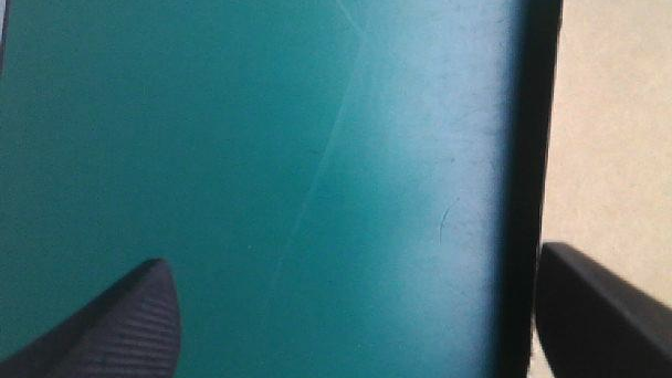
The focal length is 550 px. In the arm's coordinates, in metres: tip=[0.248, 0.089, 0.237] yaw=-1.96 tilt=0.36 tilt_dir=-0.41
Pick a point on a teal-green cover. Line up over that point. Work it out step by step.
Teal-green cover: at (261, 97)
Where the gripper would land: (349, 206)
Offset right in the image ≈ -0.046 m
Offset up in the image ≈ 0.059 m
Image right, in the arm's axes = (cos(yaw), sin(yaw)) = (cos(-1.96), sin(-1.96)) = (-0.379, -0.925)
Image up, in the arm's axes = (-sin(yaw), cos(yaw)) = (0.925, -0.379)
Move = offset right × image right + offset up × image up = -0.046 × (-0.379, -0.925) + 0.059 × (0.925, -0.379) = (0.072, 0.020) m
New position = tip + move = (0.248, 0.089) + (0.072, 0.020) = (0.320, 0.109) m
Distance to move = √(0.072² + 0.020²) = 0.075 m
Already lined up (within 0.02 m)? 0.075 ≥ 0.02, so no
